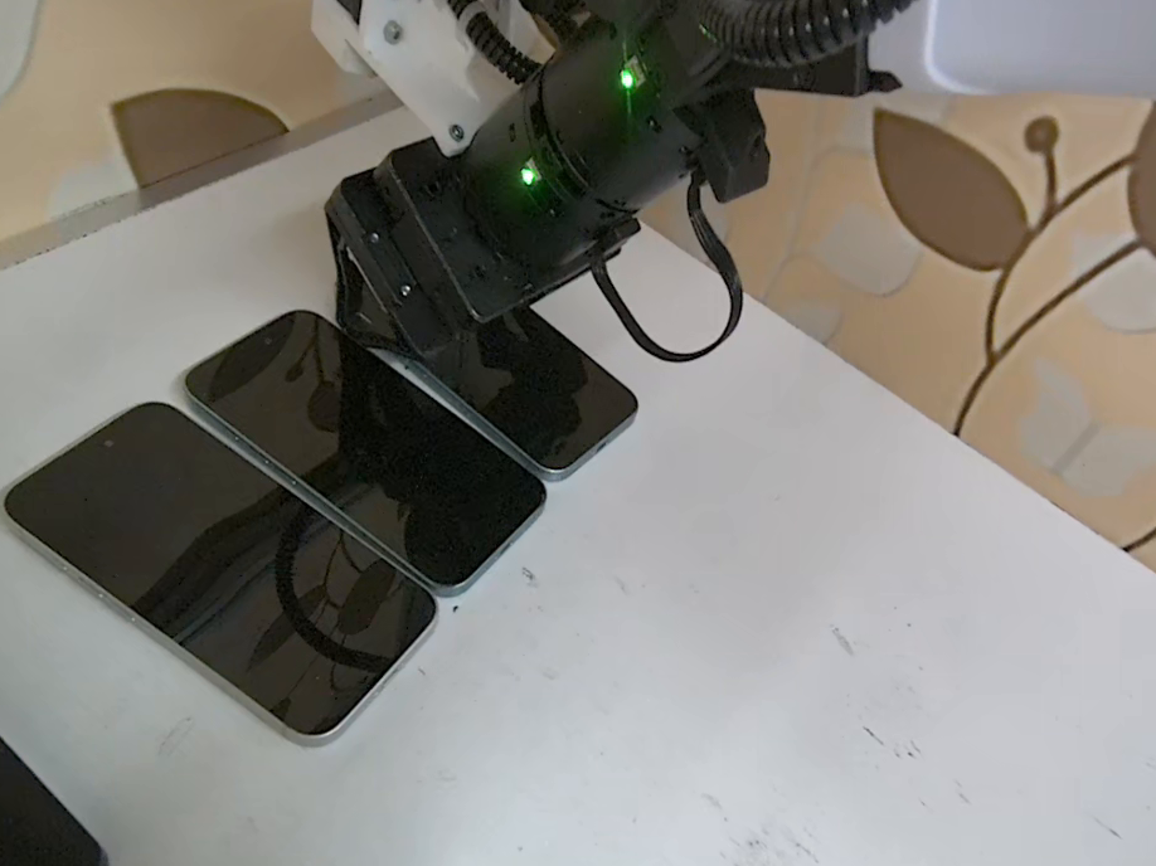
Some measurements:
Which way should the phone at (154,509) slide to get farther from the centre of the photo, right or left?
left
To push the phone off the nearer of the photo's left and right edges, which side of it do I poke, right or left?
right
